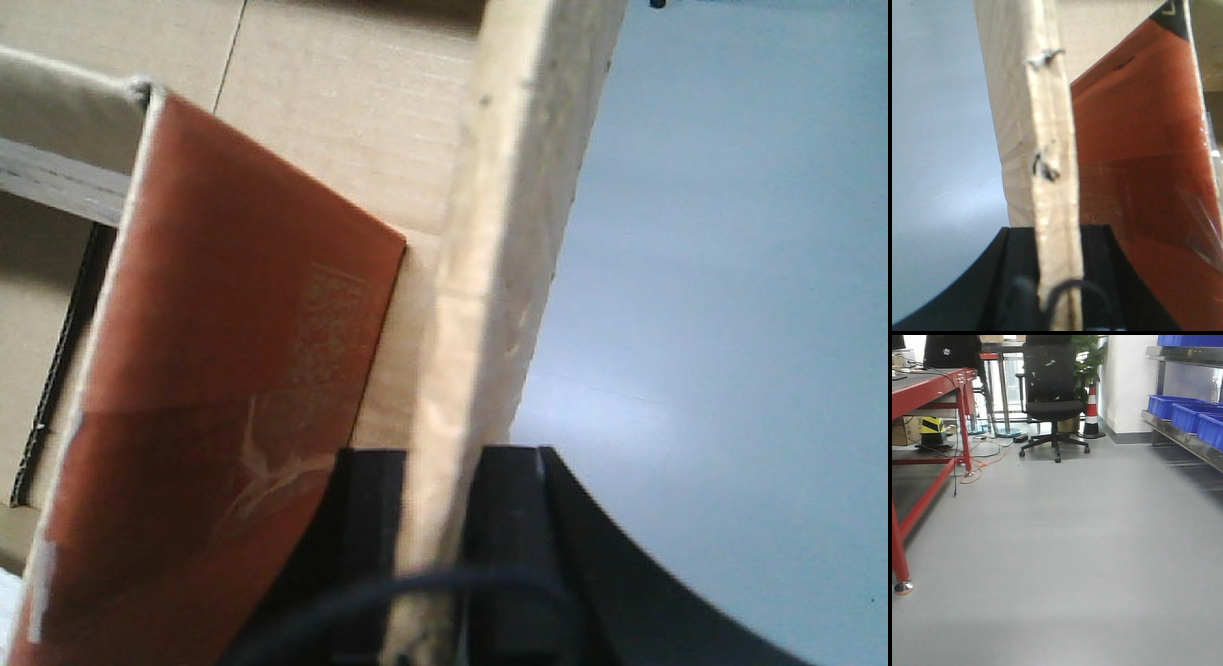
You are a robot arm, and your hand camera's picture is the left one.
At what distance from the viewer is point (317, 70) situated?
11.32 inches

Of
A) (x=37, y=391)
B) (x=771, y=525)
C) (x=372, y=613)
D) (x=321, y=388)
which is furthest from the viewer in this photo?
(x=771, y=525)

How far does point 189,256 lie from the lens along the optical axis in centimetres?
14.2

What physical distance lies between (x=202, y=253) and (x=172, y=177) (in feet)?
0.062

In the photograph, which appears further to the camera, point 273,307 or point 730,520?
point 730,520

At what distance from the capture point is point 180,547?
0.176m

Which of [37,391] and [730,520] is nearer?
[37,391]

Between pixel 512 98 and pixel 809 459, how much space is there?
123.5 centimetres

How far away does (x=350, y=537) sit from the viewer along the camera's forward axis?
0.093 metres

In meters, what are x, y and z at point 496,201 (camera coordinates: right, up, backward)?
(0.008, 0.017, -0.102)

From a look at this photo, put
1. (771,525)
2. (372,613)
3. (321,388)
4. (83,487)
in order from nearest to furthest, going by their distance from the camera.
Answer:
1. (372,613)
2. (83,487)
3. (321,388)
4. (771,525)

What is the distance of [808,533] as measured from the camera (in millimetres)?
1035

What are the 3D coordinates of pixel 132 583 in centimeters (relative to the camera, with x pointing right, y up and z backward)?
(-7.2, -6.3, -16.0)

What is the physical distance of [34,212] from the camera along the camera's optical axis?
0.297 meters

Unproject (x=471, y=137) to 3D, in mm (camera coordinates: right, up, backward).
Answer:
(4, 26, -104)

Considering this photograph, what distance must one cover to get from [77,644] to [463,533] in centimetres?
10.4

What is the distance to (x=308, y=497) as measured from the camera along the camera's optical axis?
256mm

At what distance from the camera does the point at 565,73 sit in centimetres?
12.5

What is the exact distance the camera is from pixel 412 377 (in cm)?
27.9

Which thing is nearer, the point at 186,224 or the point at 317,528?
the point at 317,528

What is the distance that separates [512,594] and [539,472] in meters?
0.025

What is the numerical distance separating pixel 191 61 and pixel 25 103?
14.3cm

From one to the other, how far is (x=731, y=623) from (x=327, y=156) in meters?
0.246
